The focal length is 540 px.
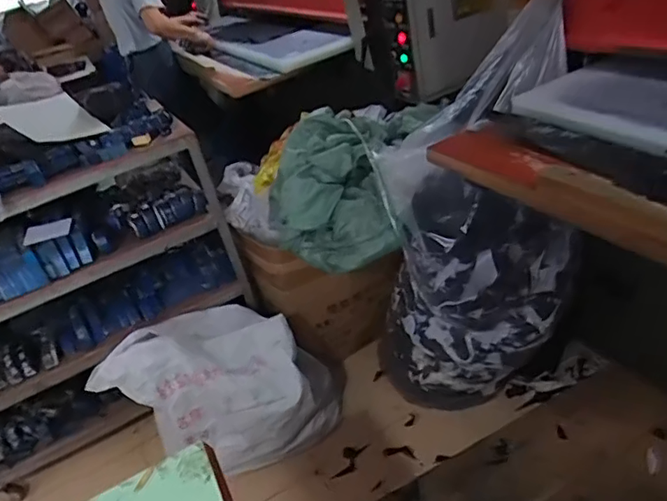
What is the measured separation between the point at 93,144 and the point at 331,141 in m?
0.684

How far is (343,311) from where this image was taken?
6.500 feet

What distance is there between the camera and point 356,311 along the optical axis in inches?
78.87

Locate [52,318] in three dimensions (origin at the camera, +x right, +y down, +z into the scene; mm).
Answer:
(-908, 218, 1728)

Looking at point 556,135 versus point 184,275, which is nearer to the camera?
point 556,135

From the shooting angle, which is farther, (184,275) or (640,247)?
(184,275)

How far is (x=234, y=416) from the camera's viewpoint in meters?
1.612

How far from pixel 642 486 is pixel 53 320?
5.732 feet

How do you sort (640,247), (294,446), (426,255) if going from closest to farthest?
(640,247) < (426,255) < (294,446)

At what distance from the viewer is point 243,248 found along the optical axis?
185.3cm

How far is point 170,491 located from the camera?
89.8cm

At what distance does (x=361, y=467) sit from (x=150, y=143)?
1.180m

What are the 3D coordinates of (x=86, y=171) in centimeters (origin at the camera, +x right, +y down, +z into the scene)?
(-68.8, -22.1, 149.0)

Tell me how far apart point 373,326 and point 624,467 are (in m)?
0.964

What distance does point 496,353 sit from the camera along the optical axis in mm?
1483

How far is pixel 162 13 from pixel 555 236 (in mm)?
1651

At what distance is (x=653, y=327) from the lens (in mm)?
1650

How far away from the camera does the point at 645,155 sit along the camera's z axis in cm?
90.5

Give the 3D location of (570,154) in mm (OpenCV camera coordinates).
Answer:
(442, -178, 1000)

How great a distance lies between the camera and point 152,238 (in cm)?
167.2

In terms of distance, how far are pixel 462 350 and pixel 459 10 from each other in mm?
932

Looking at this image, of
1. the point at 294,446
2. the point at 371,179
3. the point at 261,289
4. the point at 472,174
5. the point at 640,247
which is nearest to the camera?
the point at 640,247

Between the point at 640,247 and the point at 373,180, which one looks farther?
the point at 373,180
